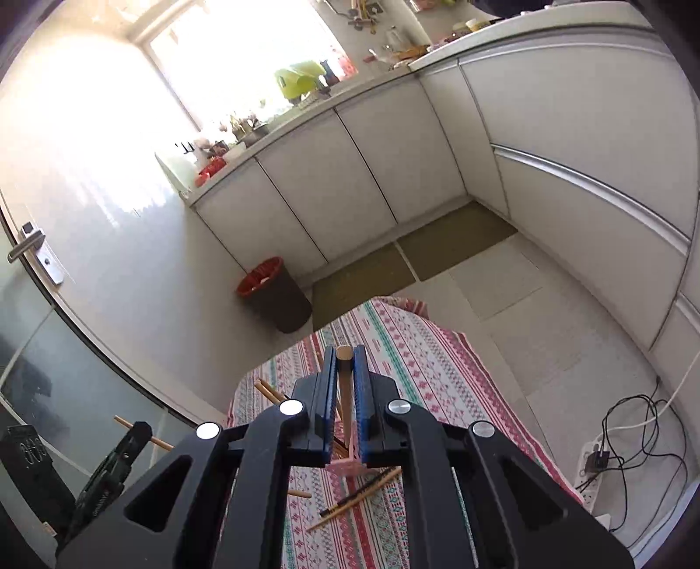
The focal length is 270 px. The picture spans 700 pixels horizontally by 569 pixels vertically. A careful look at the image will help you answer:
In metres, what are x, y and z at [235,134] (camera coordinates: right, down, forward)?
(-0.715, -1.005, 1.438)

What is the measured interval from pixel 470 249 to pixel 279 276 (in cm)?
83.1

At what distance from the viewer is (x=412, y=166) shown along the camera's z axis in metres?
1.14

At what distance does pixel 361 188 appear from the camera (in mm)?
1191

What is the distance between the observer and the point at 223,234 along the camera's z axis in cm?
124.9

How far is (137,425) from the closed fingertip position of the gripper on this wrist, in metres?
0.21

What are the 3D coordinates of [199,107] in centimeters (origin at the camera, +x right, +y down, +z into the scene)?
(-99.7, -124.7, 132.8)

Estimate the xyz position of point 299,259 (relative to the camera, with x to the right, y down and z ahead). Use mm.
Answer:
(-240, -155, 1382)

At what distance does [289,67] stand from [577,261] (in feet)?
4.99

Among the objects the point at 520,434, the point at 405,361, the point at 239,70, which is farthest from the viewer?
the point at 239,70

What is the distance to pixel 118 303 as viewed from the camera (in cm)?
58.3

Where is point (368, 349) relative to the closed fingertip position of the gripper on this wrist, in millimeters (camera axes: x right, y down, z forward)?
(51, 99, 475)

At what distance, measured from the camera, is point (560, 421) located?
43.9 cm

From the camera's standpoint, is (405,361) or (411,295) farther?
(411,295)

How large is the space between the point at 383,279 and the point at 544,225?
0.74m

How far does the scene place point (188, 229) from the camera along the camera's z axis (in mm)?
1058

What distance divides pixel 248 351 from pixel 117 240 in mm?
713

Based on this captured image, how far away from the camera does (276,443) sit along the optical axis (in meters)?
0.06

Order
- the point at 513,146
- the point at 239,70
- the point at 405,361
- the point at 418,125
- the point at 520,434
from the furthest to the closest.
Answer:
1. the point at 239,70
2. the point at 418,125
3. the point at 513,146
4. the point at 405,361
5. the point at 520,434

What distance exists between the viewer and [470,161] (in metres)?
0.99

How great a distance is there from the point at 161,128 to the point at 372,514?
181.6cm

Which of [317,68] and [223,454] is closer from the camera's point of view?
[223,454]

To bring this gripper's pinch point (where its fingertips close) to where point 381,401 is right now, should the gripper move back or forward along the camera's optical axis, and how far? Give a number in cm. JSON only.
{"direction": "back", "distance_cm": 4.4}

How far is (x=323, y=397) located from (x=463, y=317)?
0.86 m

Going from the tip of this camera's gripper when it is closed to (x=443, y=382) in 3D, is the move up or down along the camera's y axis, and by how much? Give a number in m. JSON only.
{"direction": "down", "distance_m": 0.132}

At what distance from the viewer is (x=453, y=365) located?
18.25 inches

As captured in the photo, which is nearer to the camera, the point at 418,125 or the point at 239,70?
the point at 418,125
